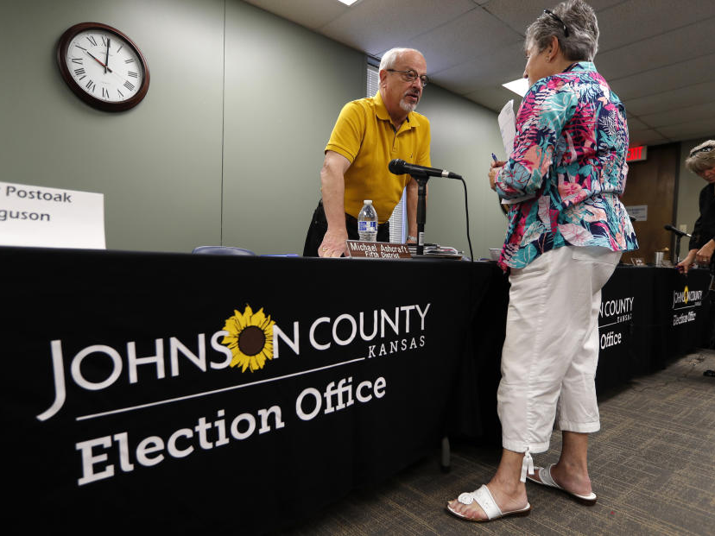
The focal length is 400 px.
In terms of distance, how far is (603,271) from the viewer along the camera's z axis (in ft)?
3.63

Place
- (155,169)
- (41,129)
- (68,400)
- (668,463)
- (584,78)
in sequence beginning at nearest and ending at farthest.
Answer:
(68,400)
(584,78)
(668,463)
(41,129)
(155,169)

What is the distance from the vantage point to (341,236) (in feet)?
4.59

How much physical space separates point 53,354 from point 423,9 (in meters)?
3.10

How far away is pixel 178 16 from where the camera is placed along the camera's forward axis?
2.46 metres

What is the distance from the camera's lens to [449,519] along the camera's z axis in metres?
1.09

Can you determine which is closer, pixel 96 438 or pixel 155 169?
pixel 96 438

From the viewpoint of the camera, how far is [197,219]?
2619mm

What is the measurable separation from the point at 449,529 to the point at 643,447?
1021 millimetres

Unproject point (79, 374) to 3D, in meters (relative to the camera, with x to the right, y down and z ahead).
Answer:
(-0.44, 0.17, 0.61)

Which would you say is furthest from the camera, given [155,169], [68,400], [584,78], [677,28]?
[677,28]

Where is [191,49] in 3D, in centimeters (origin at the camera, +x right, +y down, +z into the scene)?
(-108, -141, 253)

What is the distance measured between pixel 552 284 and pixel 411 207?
94 cm

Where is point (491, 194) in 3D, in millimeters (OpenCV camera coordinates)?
(1611, -886, 4838)

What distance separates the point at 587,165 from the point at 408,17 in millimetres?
2446

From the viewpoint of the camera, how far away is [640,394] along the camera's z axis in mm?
2263

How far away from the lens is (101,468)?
641 mm

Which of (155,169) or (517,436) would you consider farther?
(155,169)

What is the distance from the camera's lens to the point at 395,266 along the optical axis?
1098 mm

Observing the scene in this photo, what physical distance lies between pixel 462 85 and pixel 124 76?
3121mm

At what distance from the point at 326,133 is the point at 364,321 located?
103 inches

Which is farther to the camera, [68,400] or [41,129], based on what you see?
[41,129]

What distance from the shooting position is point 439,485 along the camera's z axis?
1259 mm
